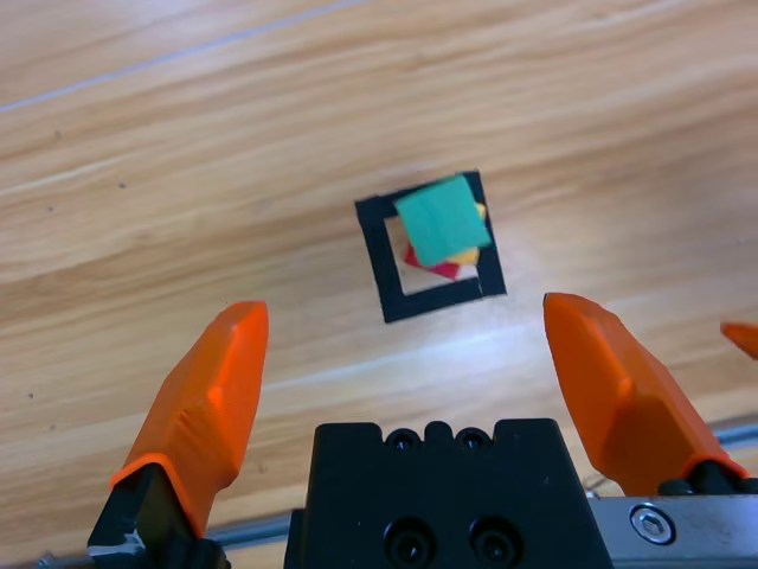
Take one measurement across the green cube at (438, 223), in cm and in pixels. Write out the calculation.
True size ~ 4.6 cm
Edges: (409, 236), (477, 207)
Apparent size = sqrt((477 - 409)**2 + (236 - 207)**2) = 74 px
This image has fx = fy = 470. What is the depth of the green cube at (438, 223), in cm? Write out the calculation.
Depth = focal length * true size / apparent size = 470 * 4.6 / 74 = 29.2 cm
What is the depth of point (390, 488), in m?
0.07
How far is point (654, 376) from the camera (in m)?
0.10
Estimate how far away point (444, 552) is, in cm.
6.1
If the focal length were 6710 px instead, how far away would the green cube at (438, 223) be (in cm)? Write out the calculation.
Depth = focal length * true size / apparent size = 6710 * 4.6 / 74 = 417.1 cm
